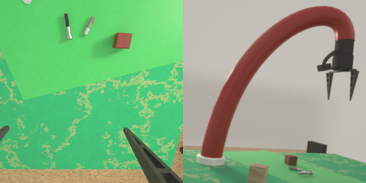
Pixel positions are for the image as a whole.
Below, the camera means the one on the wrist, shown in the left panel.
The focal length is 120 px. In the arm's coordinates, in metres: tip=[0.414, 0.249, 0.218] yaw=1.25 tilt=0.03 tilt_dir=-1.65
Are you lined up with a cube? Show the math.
Cube: pixel (122, 40)
Spot straight below the gripper: (76, 74)
Offset right in the image ≈ 0.111 m
Offset up in the image ≈ 0.090 m
Image right, in the arm's axes = (cos(yaw), sin(yaw)) = (cos(1.25), sin(1.25)) = (0.315, 0.949)
Image up, in the arm's axes = (-sin(yaw), cos(yaw)) = (-0.949, 0.315)
Move = offset right · image right + offset up · image up = 0.111 · (0.315, 0.949) + 0.090 · (-0.949, 0.315) = (-0.050, 0.134) m
Target = tip + move = (0.414, 0.249) + (-0.050, 0.134) = (0.364, 0.383) m
Distance to move = √((-0.050)² + 0.134²) = 0.143 m
Lined up (within 0.02 m)? 0.143 ≥ 0.02, so no
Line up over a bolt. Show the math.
Bolt: pixel (67, 26)
Spot straight below the gripper: (76, 74)
Offset right in the image ≈ -0.023 m
Offset up in the image ≈ 0.124 m
Image right, in the arm's axes = (cos(yaw), sin(yaw)) = (cos(1.25), sin(1.25)) = (0.315, 0.949)
Image up, in the arm's axes = (-sin(yaw), cos(yaw)) = (-0.949, 0.315)
Move = offset right · image right + offset up · image up = -0.023 · (0.315, 0.949) + 0.124 · (-0.949, 0.315) = (-0.125, 0.017) m
Target = tip + move = (0.414, 0.249) + (-0.125, 0.017) = (0.289, 0.266) m
Distance to move = √((-0.125)² + 0.017²) = 0.126 m
Lined up before the move (within 0.02 m)? 0.126 ≥ 0.02, so no
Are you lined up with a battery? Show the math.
Battery: pixel (89, 25)
Spot straight below the gripper: (76, 74)
Offset right in the image ≈ 0.032 m
Offset up in the image ≈ 0.126 m
Image right, in the arm's axes = (cos(yaw), sin(yaw)) = (cos(1.25), sin(1.25)) = (0.315, 0.949)
Image up, in the arm's axes = (-sin(yaw), cos(yaw)) = (-0.949, 0.315)
Move = offset right · image right + offset up · image up = 0.032 · (0.315, 0.949) + 0.126 · (-0.949, 0.315) = (-0.109, 0.070) m
Target = tip + move = (0.414, 0.249) + (-0.109, 0.070) = (0.305, 0.319) m
Distance to move = √((-0.109)² + 0.070²) = 0.130 m
Lined up (within 0.02 m)? 0.130 ≥ 0.02, so no
